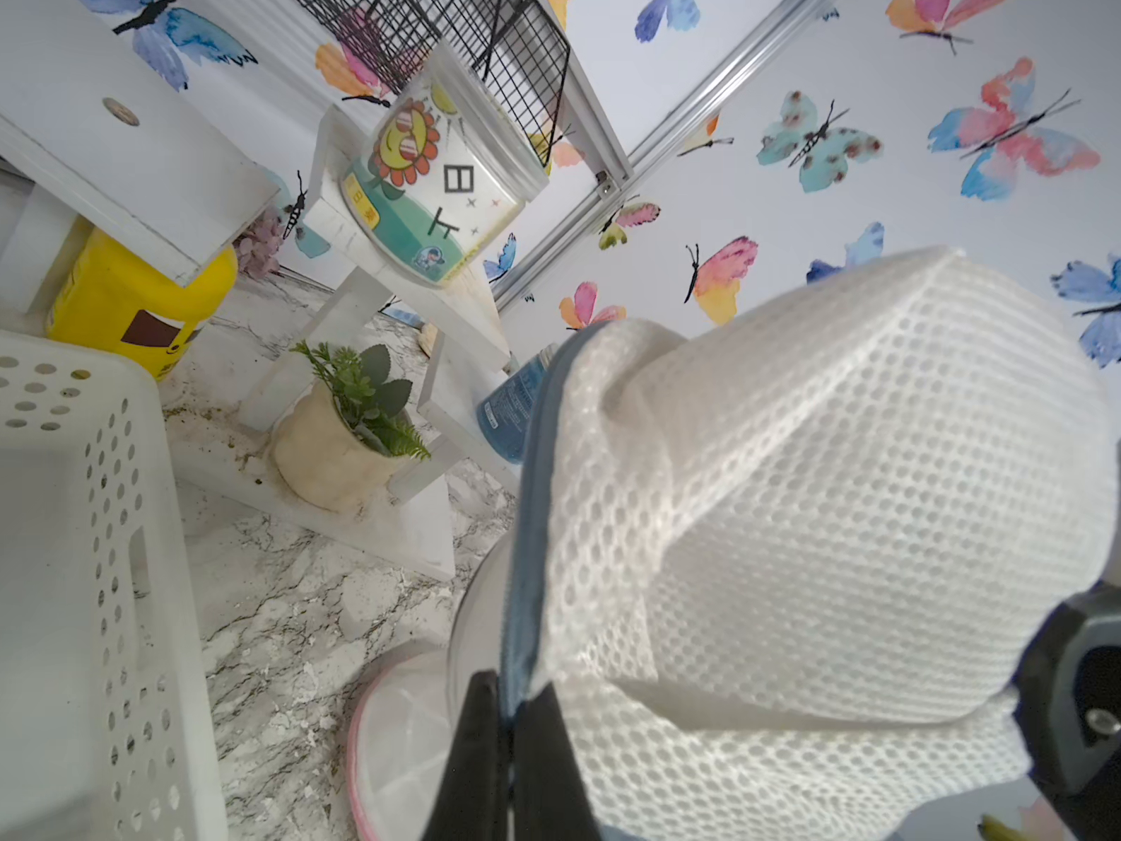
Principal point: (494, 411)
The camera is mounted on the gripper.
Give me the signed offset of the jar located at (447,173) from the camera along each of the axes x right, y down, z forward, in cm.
(-2.7, -11.7, 23.6)
